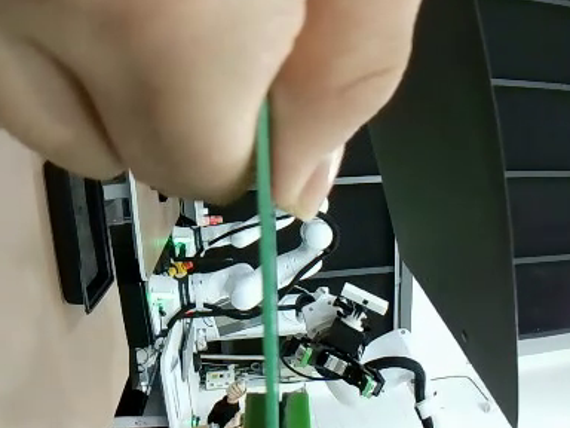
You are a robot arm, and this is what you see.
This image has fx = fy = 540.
(1) how far away is pixel (x=529, y=421) from the camera in this shot
Answer in feet.
Solution: around 13.5ft
(2) depth from camera for pixel (x=515, y=214)
Answer in feet.
Solution: around 16.8ft
(3) Between pixel (x=554, y=306) and pixel (x=122, y=294), what's closest to the camera?
Solution: pixel (x=122, y=294)
(4) Estimate depth: pixel (x=443, y=355). Answer in feet.
Solution: around 16.7ft
